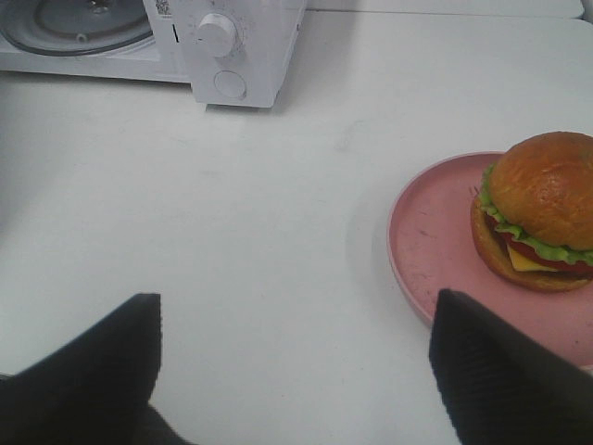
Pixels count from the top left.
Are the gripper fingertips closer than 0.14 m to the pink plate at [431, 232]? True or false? false
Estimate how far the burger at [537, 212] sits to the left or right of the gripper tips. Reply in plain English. Approximately 0.166 m to the right.
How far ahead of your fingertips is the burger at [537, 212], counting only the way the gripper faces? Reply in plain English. 0.187 m.
